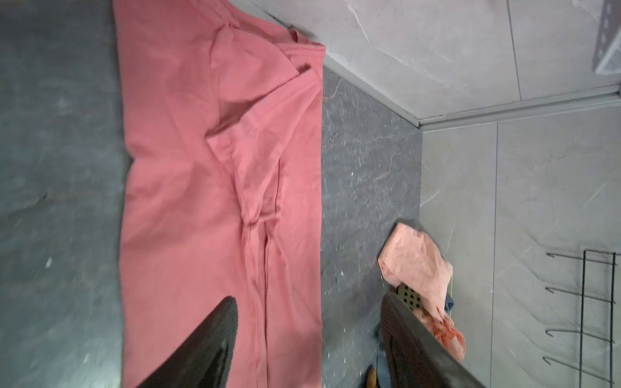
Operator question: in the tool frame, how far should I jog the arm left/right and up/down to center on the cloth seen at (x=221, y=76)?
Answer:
9.4 cm left, 8.0 cm up.
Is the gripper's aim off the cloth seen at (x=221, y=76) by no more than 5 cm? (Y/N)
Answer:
N.
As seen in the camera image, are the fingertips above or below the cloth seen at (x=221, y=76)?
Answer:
Below.
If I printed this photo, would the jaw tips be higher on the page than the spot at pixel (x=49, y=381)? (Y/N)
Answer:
Y.
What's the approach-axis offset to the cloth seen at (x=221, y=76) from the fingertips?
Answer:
Approximately 20.2 cm.
